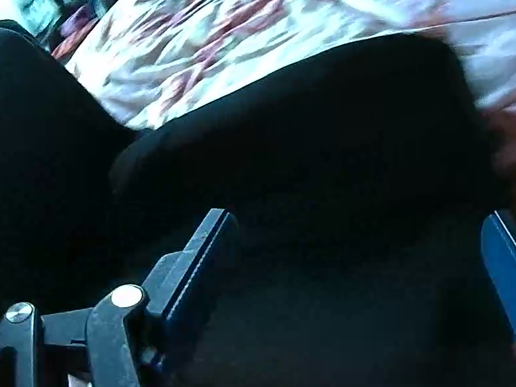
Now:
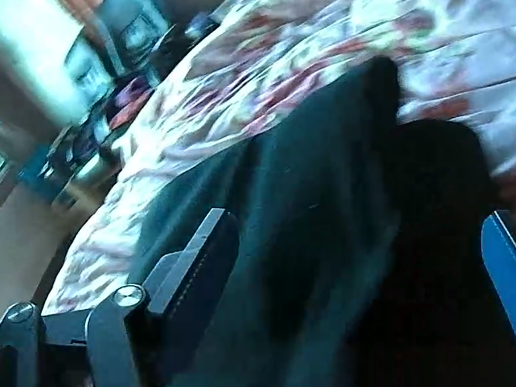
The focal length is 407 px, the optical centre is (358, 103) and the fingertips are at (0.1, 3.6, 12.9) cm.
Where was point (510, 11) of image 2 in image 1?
out of view
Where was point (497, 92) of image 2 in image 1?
[481, 27]
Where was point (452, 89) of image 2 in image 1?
[432, 20]
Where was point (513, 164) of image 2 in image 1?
[501, 95]
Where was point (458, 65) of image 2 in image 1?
out of view
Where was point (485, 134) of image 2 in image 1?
[469, 64]
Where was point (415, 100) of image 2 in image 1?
[388, 29]
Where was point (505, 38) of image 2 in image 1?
out of view
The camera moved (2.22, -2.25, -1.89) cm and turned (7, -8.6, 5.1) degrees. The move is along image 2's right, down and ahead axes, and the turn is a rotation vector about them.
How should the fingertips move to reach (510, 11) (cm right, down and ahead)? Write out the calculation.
Same point in image 1: out of view, so can't triangulate
Depth ≈ 32.6 cm
Right of the camera ≈ 13.0 cm
Down from the camera ≈ -7.9 cm
Offset = (right, down, depth) − fingertips = (13.0, -7.9, 32.6) − (0.1, 3.6, 12.9) = (12.9, -11.5, 19.7) cm
Is that point where the fingertips would close? no
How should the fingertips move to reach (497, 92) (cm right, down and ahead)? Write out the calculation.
Same point in image 1: (481, 27)
Lens distortion: small
Without the rotation = (481, 27) rotated by (-7, 8.6, -5.1) degrees = (543, 61)
Parallax in x = 543 − 497 = 46 px
Pixels from centre = 543 − 358 = 185 px
Depth = (focal length × move right − pixels from centre × move ahead) / parallax = (407 × 2.22 − 185 × (-1.89)) / 46 = (903.54 − (-349.65)) / 46 = 1253.19 / 46 = 27.2 cm
Right of the camera ≈ 9.7 cm
Down from the camera ≈ -0.8 cm
Offset = (right, down, depth) − fingertips = (9.7, -0.8, 27.2) − (0.1, 3.6, 12.9) = (9.6, -4.4, 14.3) cm
Is that point where the fingertips would close? no
